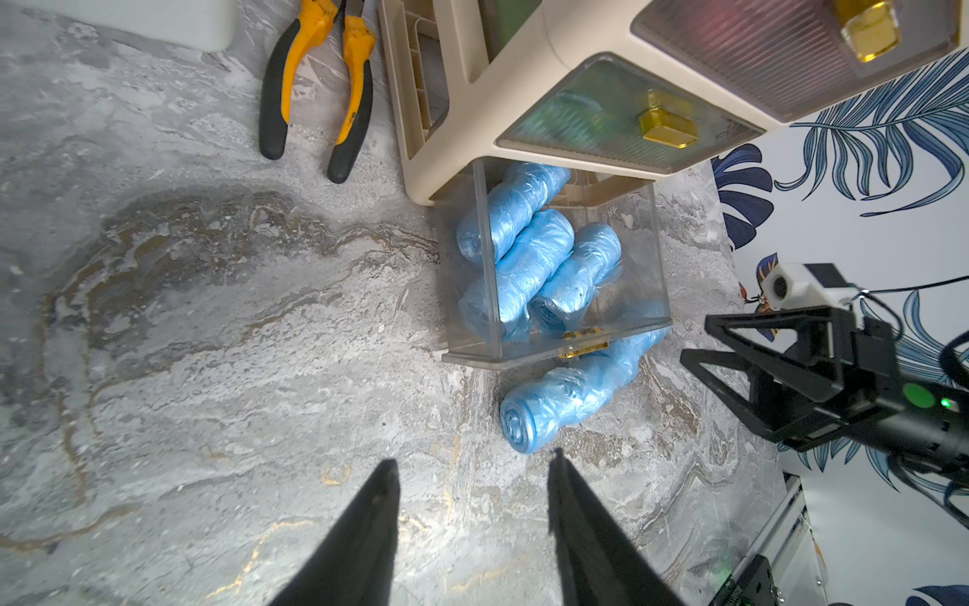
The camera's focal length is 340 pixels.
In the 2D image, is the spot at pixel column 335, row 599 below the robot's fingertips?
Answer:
yes
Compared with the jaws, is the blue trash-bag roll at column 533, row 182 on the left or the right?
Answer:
right
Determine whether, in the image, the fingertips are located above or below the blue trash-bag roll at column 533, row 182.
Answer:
below
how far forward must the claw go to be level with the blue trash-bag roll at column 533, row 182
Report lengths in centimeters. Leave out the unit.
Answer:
18.3
